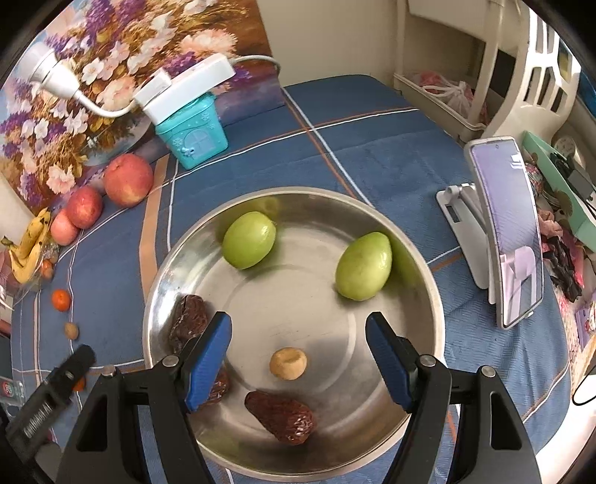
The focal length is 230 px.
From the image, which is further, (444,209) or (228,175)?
(228,175)

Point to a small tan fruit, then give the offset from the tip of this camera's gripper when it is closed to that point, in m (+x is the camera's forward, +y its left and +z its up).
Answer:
(289,364), offset (0.014, 0.006, -0.037)

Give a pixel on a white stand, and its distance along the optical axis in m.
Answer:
[470, 249], 0.171 m

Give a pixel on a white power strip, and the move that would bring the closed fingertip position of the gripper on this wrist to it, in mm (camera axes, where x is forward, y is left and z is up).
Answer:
(186, 88), offset (56, 126, 227)

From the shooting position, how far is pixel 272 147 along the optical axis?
0.863 ft

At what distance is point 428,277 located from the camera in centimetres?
14.1

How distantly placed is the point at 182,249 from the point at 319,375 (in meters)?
0.155

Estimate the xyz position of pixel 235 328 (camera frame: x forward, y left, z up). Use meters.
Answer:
(0.181, 0.052, -0.061)

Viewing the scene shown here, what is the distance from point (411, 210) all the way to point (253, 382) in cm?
21.0

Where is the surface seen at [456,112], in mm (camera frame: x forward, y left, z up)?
(252, -262, 235)

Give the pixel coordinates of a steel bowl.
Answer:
(425, 261)

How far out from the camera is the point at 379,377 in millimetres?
147

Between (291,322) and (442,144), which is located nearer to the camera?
(291,322)

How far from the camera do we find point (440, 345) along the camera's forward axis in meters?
0.121

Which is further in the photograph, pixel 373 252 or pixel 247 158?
pixel 247 158

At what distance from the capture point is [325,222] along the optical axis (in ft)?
0.636

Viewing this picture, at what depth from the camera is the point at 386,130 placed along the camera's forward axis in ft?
0.832

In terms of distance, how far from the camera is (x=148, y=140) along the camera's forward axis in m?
0.277

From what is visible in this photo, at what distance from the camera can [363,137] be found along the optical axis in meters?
0.252

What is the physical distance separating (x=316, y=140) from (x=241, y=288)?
19.7 centimetres

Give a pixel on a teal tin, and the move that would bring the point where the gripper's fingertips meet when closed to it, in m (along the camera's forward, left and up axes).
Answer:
(194,130), offset (0.100, 0.127, 0.190)

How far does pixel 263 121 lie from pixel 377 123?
0.165 m
